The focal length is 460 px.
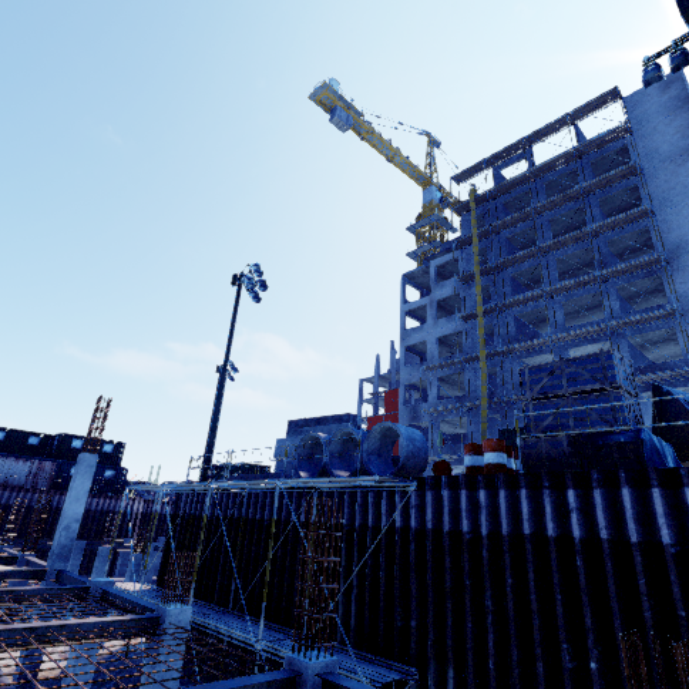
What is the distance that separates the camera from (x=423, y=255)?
65.2 metres

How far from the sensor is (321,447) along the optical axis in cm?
1752

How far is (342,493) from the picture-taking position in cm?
1410

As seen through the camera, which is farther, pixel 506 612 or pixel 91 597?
pixel 91 597

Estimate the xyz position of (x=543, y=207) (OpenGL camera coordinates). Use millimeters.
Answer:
(17019, 11823, -37963)

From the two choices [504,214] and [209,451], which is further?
[504,214]

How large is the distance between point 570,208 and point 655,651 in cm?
3909

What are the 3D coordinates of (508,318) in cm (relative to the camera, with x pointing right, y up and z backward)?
(1413, 236, -3869)

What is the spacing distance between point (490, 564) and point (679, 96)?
1571 inches

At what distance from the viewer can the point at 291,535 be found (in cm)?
1505

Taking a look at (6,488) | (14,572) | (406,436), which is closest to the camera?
(406,436)

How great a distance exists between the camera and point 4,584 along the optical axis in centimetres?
2585

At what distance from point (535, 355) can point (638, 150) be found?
1790 cm

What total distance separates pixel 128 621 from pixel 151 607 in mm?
1316

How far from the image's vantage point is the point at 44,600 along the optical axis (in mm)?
12582

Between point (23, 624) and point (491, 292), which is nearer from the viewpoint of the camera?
point (23, 624)

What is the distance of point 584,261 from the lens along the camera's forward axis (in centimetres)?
3796

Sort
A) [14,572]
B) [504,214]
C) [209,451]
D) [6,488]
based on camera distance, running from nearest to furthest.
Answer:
[14,572], [209,451], [6,488], [504,214]

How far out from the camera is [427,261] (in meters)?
54.3

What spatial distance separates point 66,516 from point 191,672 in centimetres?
739

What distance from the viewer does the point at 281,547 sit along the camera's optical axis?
601 inches

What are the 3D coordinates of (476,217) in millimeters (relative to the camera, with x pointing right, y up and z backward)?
(12345, 11990, -41633)

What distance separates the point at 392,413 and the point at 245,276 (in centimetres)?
5430
